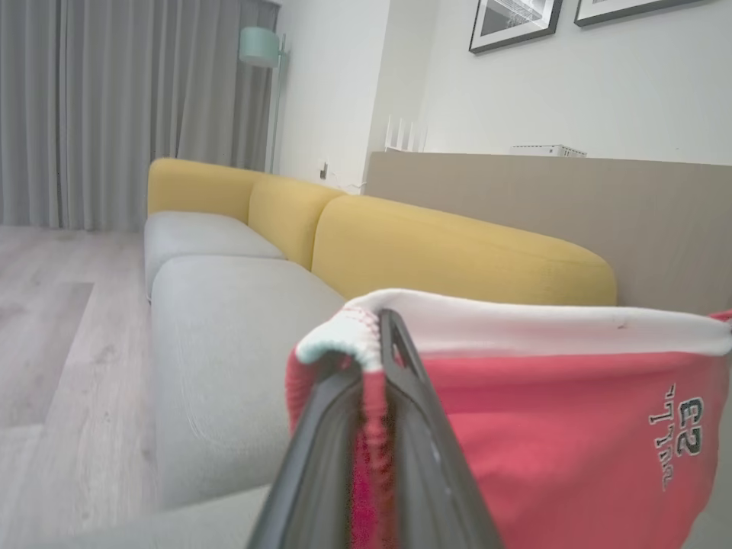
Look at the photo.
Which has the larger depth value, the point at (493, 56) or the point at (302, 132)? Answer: the point at (302, 132)
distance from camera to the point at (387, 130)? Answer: around 1.92 m
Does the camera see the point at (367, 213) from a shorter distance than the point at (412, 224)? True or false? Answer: false
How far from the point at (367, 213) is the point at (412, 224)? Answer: around 0.28 m
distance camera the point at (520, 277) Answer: around 0.76 m
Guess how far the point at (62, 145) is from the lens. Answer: around 2.84 m
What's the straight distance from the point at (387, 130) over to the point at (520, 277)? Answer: around 1.39 m
